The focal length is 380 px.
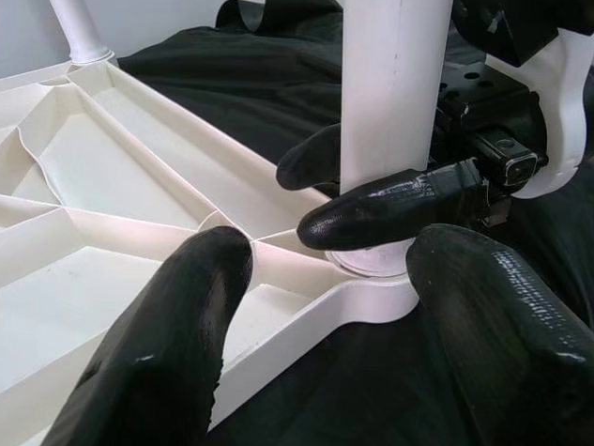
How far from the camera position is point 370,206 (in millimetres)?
124

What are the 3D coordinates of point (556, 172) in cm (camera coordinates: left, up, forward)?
(-9.6, 1.9, 14.2)

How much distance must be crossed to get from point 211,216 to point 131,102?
0.20 m

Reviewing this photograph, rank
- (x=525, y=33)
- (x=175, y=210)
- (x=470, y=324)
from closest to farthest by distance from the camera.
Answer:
(x=470, y=324), (x=525, y=33), (x=175, y=210)

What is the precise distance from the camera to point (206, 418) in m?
0.07

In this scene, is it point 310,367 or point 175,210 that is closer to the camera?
point 310,367

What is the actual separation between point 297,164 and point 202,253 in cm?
10.3

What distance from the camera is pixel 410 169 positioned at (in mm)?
128

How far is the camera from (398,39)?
107 mm

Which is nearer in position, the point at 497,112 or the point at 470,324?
the point at 470,324

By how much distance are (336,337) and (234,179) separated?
12.1cm

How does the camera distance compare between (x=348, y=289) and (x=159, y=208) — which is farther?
(x=159, y=208)

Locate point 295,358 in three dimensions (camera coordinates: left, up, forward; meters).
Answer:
(0.001, -0.049, 0.142)

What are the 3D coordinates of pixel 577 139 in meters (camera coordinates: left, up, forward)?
(-0.099, 0.029, 0.136)

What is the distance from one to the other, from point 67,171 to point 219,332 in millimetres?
218

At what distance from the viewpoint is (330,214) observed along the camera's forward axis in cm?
13.3

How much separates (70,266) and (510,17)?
20.1 centimetres

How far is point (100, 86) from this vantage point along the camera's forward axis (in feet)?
1.16

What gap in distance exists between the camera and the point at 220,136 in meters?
0.24

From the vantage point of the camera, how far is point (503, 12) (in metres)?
0.12

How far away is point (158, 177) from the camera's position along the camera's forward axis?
0.22 m

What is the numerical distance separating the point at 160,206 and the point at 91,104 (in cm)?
13.2

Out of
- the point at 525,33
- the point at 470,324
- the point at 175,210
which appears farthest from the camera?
the point at 175,210
